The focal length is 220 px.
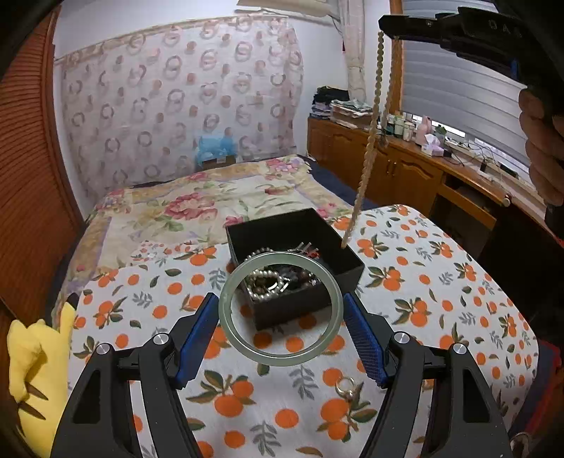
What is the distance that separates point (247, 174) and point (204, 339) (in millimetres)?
1262

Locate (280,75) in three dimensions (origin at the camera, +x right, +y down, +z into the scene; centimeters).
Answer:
(-1.7, -154.1, 161.0)

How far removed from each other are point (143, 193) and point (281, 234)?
1.169 m

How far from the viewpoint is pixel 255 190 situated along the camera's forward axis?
110.5 cm

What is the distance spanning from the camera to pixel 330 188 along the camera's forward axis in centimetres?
114.3

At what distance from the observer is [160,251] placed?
69.2 centimetres

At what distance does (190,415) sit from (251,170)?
1311 millimetres

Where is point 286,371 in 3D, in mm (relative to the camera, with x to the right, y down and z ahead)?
(5, 131, 187)

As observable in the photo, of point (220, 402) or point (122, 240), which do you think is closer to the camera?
point (220, 402)

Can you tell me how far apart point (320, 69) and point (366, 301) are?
235.5 cm

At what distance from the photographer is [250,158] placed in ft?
6.582

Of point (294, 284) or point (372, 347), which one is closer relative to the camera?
point (372, 347)

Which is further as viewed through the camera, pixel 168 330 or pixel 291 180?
pixel 291 180

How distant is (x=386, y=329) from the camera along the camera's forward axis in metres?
0.080

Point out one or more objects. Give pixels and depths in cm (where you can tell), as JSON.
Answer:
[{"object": "wooden dresser", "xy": [416, 166], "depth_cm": 113.3}, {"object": "beige bead necklace", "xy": [365, 166]}, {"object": "floral bedspread", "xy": [197, 208], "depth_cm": 97.1}, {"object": "orange-print cloth", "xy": [441, 299], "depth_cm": 24.3}, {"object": "black jewelry box", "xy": [353, 261], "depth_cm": 24.1}, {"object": "pale green bangle", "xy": [280, 355]}]

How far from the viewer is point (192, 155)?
178.6 cm

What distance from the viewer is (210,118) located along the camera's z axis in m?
1.667

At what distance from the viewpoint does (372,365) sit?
0.070 m
